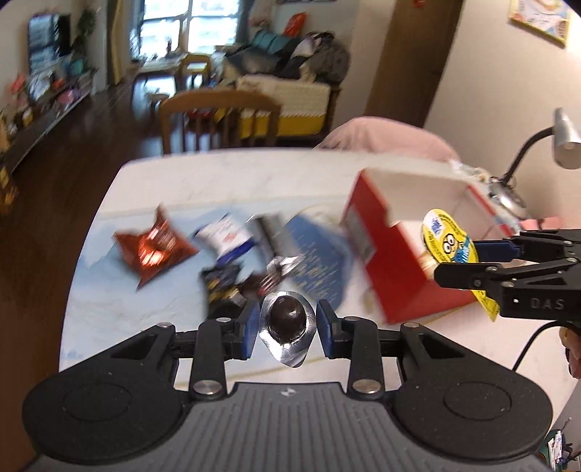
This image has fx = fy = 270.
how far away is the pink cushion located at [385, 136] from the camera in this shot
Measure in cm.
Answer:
84.7 centimeters
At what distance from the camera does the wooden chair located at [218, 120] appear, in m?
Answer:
1.931 meters
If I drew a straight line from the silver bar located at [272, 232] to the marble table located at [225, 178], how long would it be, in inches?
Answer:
7.3 inches
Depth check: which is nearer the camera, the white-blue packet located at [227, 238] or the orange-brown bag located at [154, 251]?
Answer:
The orange-brown bag
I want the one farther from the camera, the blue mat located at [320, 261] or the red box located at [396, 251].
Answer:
The blue mat
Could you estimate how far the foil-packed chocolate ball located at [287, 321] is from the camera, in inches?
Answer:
5.9 inches
